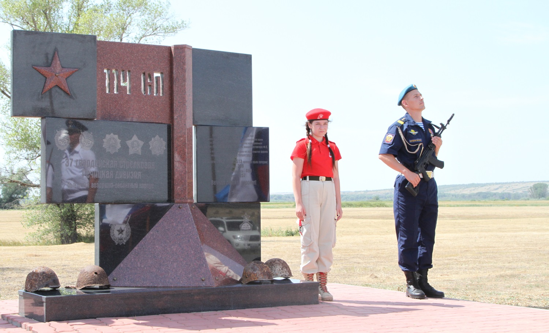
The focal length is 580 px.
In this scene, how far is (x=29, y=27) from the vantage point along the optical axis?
935 inches

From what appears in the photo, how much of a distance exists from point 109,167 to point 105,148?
0.19 metres

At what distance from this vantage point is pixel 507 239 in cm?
2047

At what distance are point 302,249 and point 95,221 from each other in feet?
7.06

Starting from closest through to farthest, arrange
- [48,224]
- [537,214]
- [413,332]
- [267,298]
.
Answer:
[413,332] < [267,298] < [48,224] < [537,214]

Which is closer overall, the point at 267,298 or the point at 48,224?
the point at 267,298

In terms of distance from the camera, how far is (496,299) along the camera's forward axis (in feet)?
22.1

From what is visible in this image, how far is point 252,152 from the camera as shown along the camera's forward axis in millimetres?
6418

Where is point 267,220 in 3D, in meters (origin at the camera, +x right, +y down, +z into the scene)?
(-0.56, 4.25, 45.47)

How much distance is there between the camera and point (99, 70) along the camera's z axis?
5.89 meters

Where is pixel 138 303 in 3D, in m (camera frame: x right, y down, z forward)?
(-1.22, 1.22, 5.18)

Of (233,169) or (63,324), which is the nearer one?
(63,324)

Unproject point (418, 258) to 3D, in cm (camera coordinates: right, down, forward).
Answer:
(157, 101, 634)

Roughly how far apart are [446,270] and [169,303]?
8.12 meters

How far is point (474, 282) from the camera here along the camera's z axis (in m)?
9.65

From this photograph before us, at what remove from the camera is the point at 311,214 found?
6023 mm

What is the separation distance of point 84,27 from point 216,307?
19.4 metres

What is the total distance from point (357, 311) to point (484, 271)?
681cm

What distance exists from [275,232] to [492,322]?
22.9m

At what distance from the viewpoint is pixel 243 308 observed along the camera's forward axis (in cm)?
553

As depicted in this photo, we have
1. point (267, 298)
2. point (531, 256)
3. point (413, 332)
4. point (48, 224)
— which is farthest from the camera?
point (48, 224)

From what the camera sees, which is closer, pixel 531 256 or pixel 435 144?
pixel 435 144

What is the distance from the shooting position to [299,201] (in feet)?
19.9
